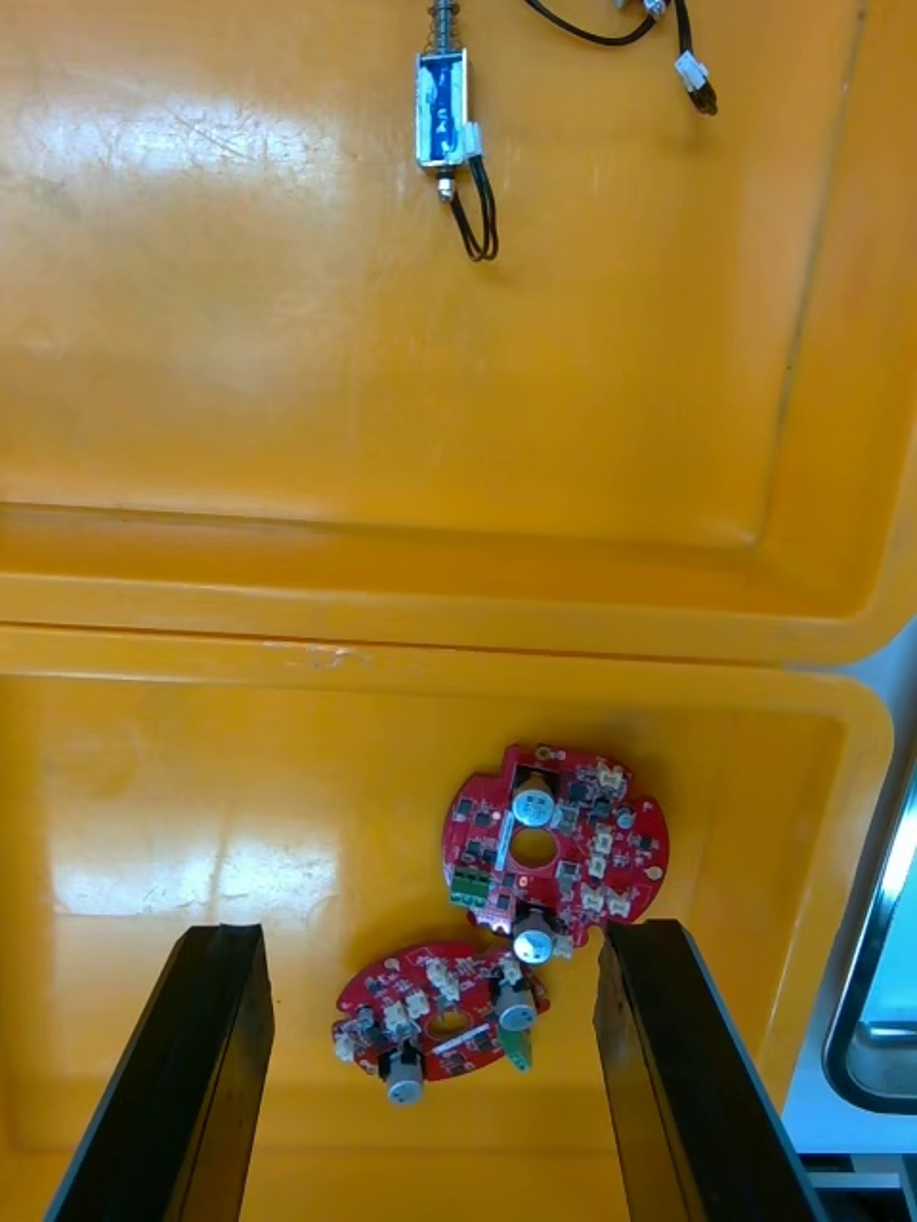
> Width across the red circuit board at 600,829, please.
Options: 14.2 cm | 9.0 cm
9.0 cm
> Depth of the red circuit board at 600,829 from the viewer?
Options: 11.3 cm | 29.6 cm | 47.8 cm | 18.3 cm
29.6 cm
